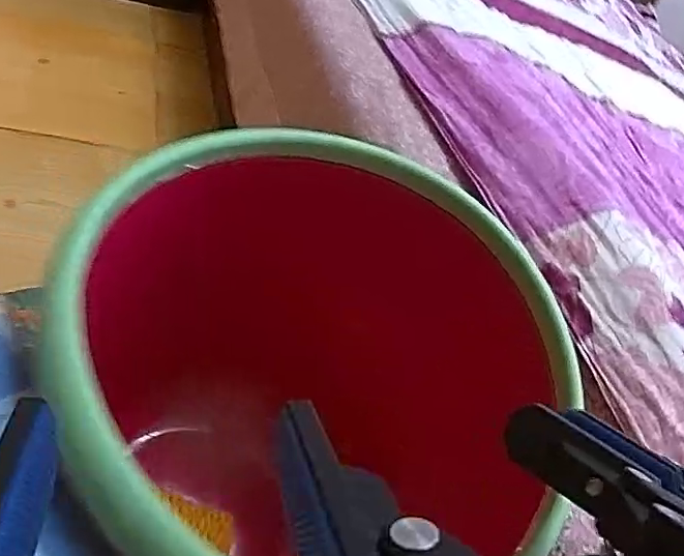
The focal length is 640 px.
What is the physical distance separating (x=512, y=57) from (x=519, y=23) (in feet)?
1.325

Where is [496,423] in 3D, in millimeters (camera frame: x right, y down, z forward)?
(84, 76, 327)

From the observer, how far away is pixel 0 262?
893 mm

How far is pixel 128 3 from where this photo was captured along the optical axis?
5.359ft

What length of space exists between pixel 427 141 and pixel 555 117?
6.69 inches

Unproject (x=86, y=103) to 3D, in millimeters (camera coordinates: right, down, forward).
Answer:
(-535, -378, 1244)

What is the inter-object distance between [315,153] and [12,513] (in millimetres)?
266

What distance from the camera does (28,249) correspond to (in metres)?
0.936

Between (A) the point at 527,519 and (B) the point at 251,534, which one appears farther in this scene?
(B) the point at 251,534

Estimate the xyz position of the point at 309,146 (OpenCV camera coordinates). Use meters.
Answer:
(-0.015, -0.067, 0.321)

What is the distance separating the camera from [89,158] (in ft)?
3.710

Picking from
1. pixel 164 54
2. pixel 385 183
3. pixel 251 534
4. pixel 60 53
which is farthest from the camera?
pixel 164 54

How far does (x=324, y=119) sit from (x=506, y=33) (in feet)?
1.502

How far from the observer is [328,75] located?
0.822 meters

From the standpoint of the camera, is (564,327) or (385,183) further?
(385,183)

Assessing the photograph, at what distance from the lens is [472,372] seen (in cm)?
34.7

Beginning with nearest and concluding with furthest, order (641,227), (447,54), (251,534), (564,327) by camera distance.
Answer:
(564,327) → (251,534) → (641,227) → (447,54)

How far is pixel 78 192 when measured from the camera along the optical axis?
1.065 meters

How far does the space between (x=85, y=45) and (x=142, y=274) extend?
1335mm

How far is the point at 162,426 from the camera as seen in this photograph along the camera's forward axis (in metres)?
0.434

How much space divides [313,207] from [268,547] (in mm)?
234

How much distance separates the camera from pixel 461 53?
0.800m

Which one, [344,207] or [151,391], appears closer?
[344,207]
